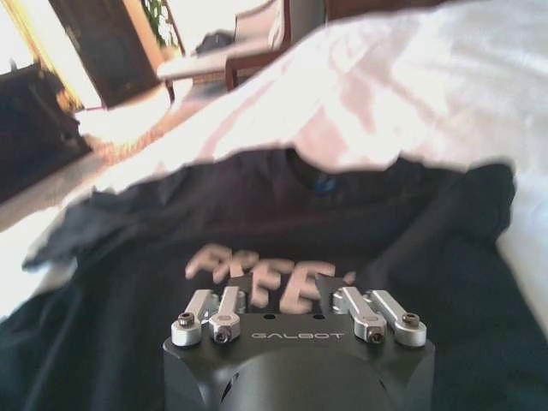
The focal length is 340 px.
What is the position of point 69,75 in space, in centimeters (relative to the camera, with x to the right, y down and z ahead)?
(-250.5, -166.8, 414.6)

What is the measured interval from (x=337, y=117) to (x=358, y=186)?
221 mm

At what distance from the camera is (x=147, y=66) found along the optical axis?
463.6cm

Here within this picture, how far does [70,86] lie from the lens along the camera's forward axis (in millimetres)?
4257

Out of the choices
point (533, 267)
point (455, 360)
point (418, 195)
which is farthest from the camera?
point (418, 195)

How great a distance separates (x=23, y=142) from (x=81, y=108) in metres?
2.06

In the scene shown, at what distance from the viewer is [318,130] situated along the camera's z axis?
0.55 metres

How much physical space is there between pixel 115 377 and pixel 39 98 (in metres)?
3.19

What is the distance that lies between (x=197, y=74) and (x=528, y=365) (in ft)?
11.68

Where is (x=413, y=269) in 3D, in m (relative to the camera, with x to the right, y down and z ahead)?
(0.118, 0.050, 0.274)

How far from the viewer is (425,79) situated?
0.61 metres

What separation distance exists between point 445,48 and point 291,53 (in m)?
0.56

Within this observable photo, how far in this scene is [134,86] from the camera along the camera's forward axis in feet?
14.81

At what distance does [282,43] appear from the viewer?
270.6 cm

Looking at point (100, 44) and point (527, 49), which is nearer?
point (527, 49)

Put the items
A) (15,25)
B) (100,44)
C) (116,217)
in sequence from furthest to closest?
(100,44)
(15,25)
(116,217)

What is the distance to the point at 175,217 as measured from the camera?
44.3 centimetres

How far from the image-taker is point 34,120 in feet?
8.92

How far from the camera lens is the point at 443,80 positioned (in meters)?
0.58

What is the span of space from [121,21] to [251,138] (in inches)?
184.46

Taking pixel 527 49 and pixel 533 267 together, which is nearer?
pixel 533 267

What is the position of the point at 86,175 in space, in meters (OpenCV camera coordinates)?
(-1.398, -0.258, 2.540)

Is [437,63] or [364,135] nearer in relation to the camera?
[364,135]
